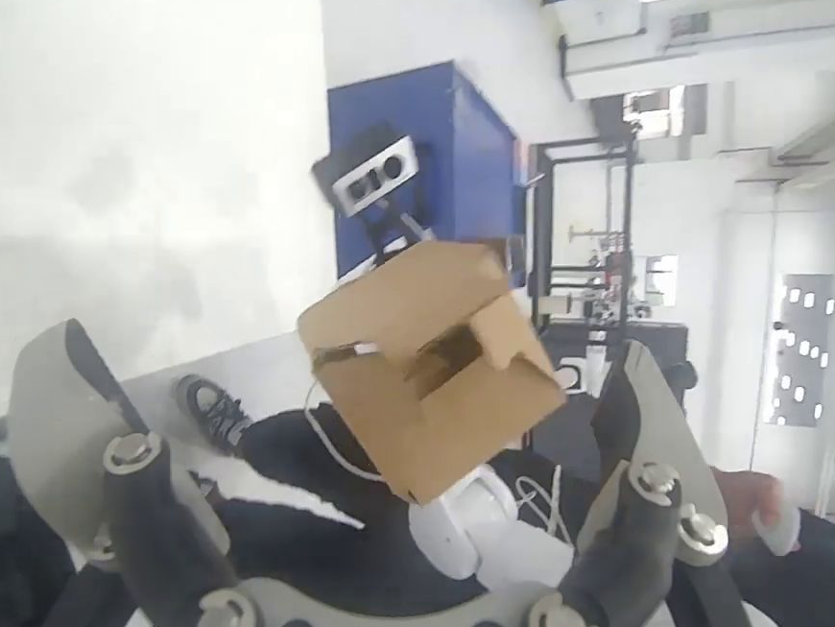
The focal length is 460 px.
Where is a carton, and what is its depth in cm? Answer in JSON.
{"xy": [396, 341], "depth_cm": 16.1}
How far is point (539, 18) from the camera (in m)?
4.915
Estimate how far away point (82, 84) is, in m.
0.388
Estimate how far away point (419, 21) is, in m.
2.533
